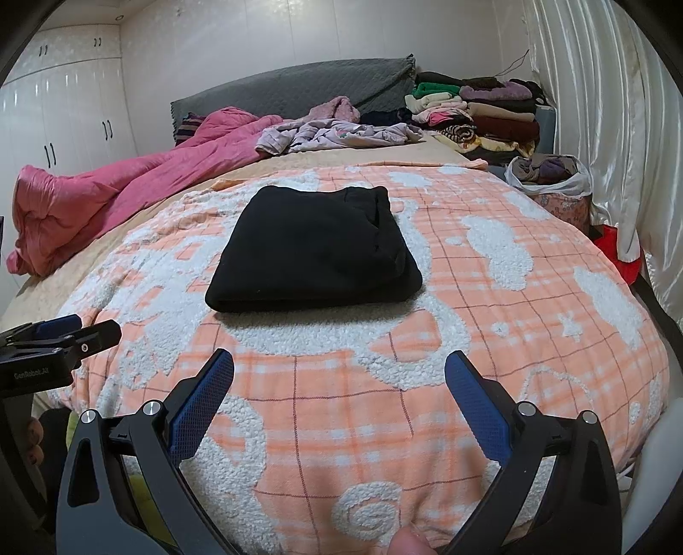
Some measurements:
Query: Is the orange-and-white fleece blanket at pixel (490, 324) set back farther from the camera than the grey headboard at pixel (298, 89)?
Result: No
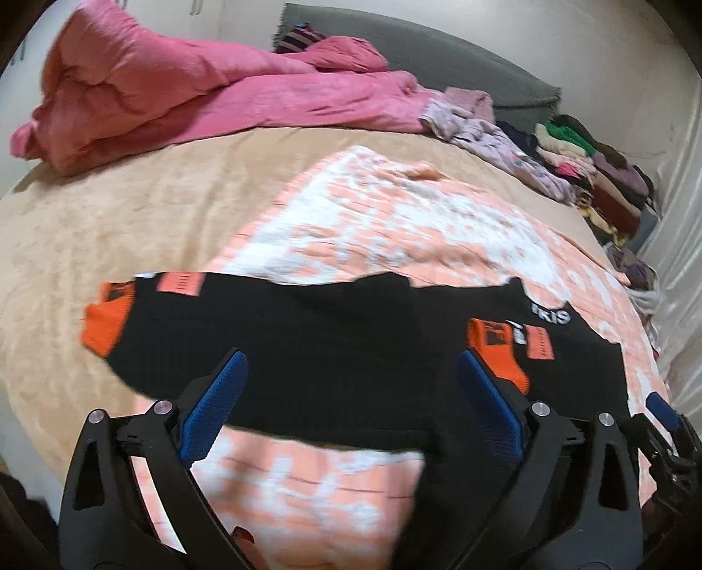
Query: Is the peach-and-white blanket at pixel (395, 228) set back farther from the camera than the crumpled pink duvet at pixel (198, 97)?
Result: No
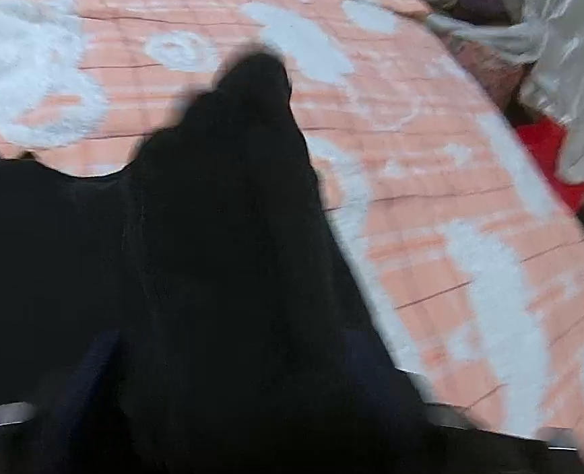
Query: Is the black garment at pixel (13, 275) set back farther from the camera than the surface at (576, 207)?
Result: No
